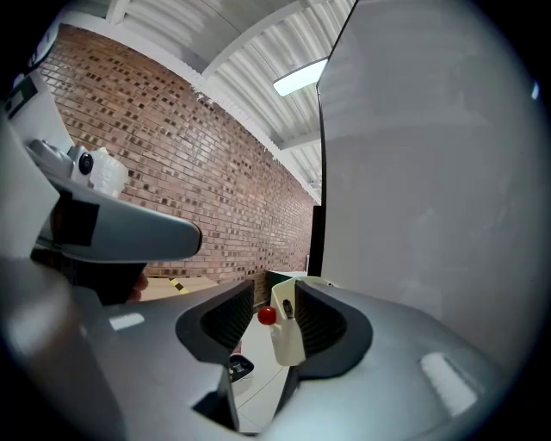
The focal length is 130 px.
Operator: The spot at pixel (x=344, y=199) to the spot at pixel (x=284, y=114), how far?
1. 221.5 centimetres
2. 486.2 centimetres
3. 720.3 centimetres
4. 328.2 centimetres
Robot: 1. 221.5 centimetres
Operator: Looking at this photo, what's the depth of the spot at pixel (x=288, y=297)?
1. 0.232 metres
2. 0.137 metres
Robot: 1. 0.232 metres
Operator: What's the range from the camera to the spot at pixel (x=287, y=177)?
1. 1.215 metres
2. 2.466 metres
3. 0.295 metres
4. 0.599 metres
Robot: 2. 2.466 metres
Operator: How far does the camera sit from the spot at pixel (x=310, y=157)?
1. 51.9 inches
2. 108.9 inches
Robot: 2. 108.9 inches
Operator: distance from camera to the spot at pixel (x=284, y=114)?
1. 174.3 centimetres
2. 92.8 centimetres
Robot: 1. 174.3 centimetres
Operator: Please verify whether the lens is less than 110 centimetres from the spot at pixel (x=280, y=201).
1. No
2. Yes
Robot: 1. No
